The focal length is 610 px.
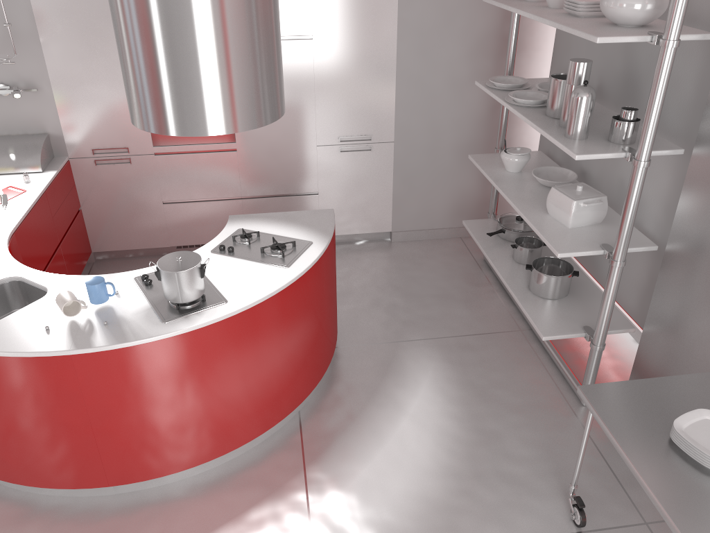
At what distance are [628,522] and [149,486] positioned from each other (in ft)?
7.31

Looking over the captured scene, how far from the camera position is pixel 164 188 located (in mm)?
4668

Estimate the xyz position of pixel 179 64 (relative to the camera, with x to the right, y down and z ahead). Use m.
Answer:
(-0.63, -0.73, 2.22)

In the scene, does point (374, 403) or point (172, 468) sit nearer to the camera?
point (172, 468)

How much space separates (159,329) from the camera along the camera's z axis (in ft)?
8.46

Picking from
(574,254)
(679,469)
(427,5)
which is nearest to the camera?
(679,469)

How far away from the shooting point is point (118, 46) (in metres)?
2.33

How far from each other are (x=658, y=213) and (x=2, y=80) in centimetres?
417

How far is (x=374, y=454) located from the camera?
3.13m

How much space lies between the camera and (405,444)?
3.19 meters

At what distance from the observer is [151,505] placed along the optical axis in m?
2.87

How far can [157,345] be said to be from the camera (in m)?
2.56

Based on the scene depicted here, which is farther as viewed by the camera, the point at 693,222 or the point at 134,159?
the point at 134,159

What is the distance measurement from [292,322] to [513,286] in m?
1.48

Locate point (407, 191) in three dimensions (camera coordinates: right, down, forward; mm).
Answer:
(423, -608, 4972)

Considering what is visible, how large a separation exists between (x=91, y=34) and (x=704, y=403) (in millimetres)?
4103

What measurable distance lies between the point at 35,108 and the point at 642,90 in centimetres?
386

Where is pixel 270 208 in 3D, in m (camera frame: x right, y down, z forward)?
(-0.67, -0.46, 4.87)

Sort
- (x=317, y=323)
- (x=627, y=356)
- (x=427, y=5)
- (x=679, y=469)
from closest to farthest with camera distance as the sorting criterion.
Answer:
(x=679, y=469) < (x=317, y=323) < (x=627, y=356) < (x=427, y=5)

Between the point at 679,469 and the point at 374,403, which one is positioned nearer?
the point at 679,469

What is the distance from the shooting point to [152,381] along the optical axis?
104 inches

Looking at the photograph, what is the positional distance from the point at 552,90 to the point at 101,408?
2.70 metres

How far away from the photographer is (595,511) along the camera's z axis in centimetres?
283
